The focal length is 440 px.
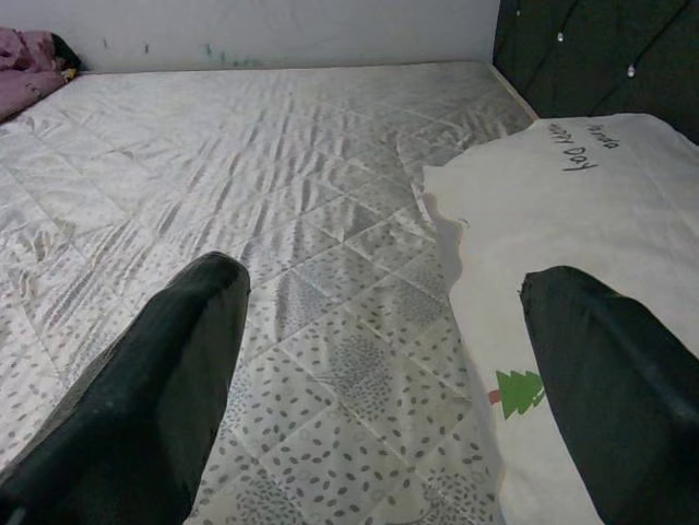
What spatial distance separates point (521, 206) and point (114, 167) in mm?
776

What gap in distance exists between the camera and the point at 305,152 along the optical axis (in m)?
0.908

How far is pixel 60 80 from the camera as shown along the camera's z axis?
128.0 cm

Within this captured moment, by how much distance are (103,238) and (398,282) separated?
1.521 feet

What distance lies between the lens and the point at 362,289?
1.951ft

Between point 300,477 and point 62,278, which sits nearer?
point 300,477

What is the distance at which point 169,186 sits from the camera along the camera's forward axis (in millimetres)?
814

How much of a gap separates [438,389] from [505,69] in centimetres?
102.5

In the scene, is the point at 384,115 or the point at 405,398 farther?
the point at 384,115

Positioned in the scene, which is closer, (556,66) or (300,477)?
(300,477)

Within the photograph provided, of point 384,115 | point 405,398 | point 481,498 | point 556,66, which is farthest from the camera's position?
point 384,115

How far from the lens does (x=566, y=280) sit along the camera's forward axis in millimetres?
90

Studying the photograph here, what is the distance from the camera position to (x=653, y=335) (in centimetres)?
7.1

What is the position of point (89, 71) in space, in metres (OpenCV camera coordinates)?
(-0.812, -0.586, 1.384)

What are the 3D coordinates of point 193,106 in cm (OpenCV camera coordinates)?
(-39.5, -38.7, 112.3)

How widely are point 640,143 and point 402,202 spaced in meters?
0.352

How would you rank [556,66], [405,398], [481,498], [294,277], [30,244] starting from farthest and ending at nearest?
[556,66]
[30,244]
[294,277]
[405,398]
[481,498]

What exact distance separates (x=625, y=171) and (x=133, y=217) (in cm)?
70.0

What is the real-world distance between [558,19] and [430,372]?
80.0 centimetres

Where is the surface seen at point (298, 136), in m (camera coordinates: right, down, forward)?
(-0.113, -0.269, 0.971)

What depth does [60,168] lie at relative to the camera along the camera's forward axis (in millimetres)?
888

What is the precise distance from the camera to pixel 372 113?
105.8 centimetres

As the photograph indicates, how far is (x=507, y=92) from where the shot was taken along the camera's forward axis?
1123 millimetres
